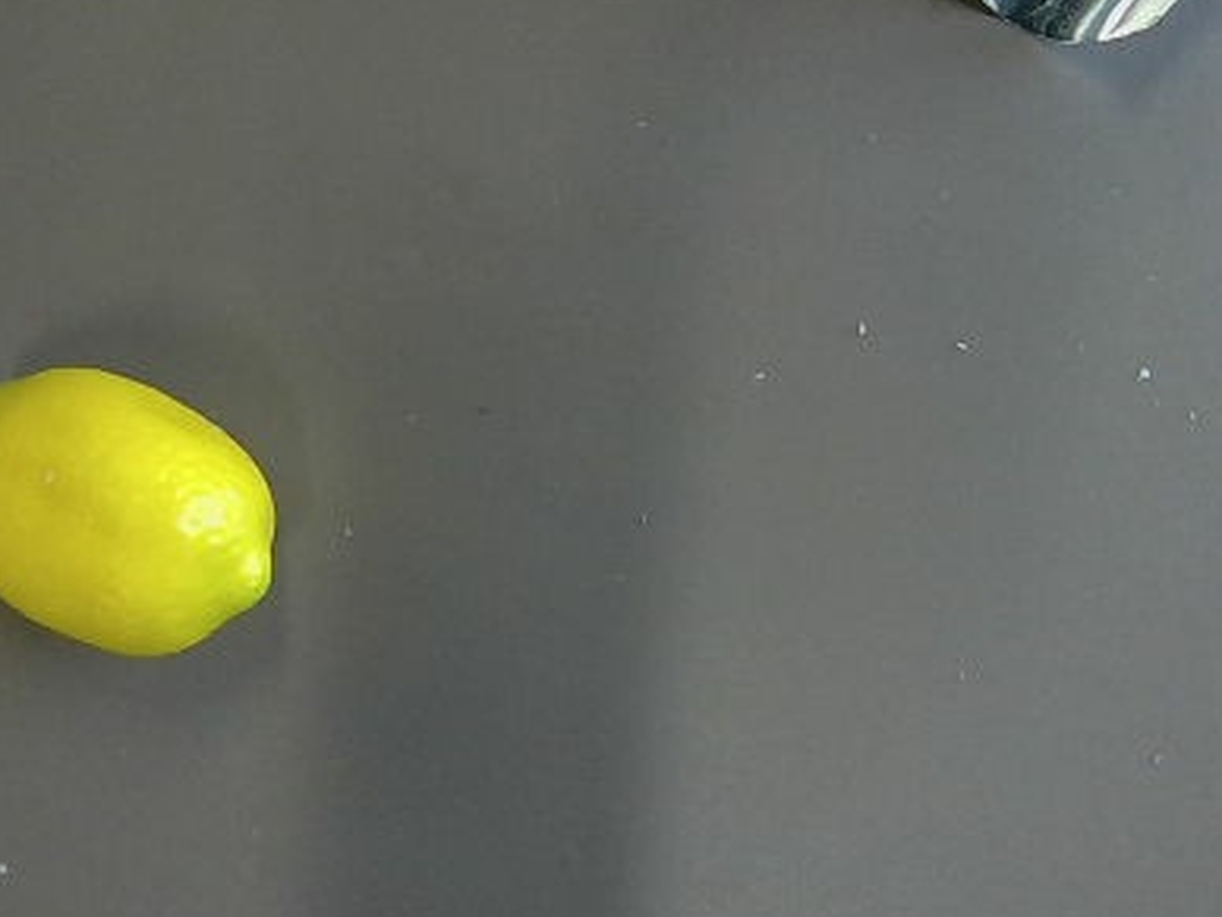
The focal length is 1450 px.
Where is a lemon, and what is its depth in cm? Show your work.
Position in the image: (111, 515)
Edges: (110, 373), (110, 647)
Span in pixels = 647 - 373 = 274 px
Real span ≈ 6.8 cm
Distance from the camera = focal length * real span / span in pixels = 1450 * 6.8 / 274 = 36.0 cm
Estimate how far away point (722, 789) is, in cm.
39.5
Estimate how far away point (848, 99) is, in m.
0.409
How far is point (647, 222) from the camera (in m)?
0.408
